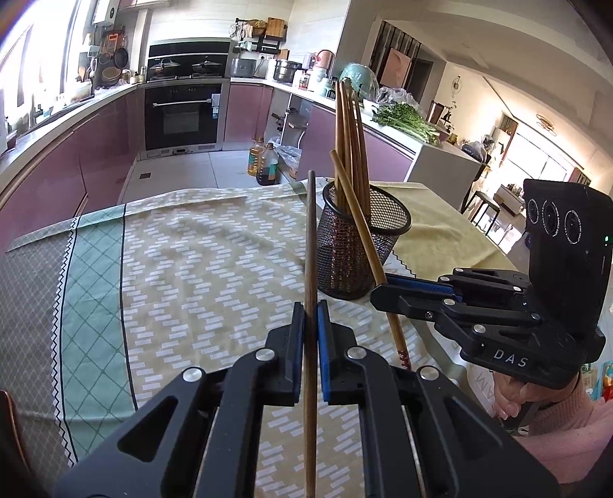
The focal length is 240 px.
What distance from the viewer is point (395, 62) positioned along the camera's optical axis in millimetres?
2680

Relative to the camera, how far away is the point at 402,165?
0.794 m

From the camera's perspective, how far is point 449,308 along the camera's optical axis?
10.7 cm

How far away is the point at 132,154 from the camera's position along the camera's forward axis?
1.601 meters

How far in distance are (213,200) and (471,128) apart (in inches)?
246.19

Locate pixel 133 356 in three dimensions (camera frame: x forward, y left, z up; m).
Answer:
(0.143, 0.148, -0.092)

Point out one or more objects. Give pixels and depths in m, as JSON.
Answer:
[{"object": "plain brown wooden chopstick", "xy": [311, 245], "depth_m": 0.156}, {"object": "black built-in oven", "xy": [182, 115], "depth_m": 1.746}]

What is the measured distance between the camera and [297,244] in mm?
295

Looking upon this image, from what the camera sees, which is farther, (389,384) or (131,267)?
(131,267)

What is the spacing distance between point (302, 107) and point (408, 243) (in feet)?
4.977

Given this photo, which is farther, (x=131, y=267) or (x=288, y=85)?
(x=288, y=85)

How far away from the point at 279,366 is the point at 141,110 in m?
2.425

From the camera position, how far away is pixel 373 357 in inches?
2.95

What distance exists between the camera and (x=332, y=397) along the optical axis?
67mm

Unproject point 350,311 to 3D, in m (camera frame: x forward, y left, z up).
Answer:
(0.234, -0.043, -0.065)

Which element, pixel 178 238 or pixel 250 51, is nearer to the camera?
pixel 178 238

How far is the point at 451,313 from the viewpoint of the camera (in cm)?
10.5

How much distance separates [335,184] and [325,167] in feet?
3.692
